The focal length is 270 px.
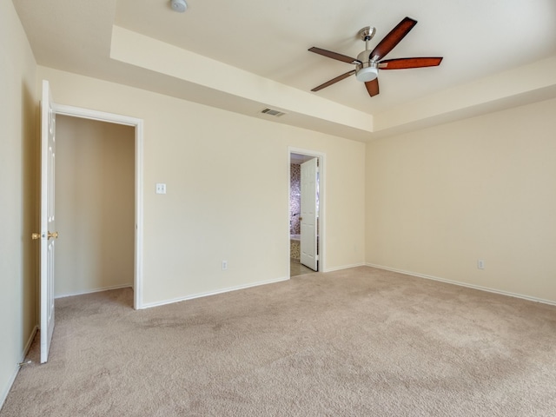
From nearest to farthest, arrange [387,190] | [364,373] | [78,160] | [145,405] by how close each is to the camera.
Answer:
1. [145,405]
2. [364,373]
3. [78,160]
4. [387,190]

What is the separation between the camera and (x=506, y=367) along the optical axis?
1887mm

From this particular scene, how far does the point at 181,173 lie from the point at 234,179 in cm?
70

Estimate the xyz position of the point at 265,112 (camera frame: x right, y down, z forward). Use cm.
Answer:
(-17, -128, 358)

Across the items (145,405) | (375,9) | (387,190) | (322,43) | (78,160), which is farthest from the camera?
(387,190)

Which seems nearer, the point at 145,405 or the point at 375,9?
the point at 145,405

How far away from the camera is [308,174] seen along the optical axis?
16.4 ft

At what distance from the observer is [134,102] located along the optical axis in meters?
2.91

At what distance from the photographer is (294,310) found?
2.91 meters

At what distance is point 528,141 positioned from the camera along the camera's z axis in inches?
130

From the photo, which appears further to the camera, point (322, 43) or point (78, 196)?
point (78, 196)

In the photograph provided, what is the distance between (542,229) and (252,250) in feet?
11.9

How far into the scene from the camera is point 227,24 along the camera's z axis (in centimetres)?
231

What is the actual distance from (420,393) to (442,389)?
155 millimetres

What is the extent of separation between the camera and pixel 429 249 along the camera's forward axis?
14.0 ft

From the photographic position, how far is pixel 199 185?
3.35m

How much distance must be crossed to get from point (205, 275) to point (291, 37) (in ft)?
9.21

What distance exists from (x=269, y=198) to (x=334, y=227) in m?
1.48

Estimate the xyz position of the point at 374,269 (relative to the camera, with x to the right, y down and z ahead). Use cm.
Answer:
(176, 111, 486)

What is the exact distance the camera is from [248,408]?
149 cm

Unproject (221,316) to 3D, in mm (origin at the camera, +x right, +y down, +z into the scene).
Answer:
(-572, 1105, 2732)

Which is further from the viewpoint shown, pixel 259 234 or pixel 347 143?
pixel 347 143

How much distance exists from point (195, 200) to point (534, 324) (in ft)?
12.4
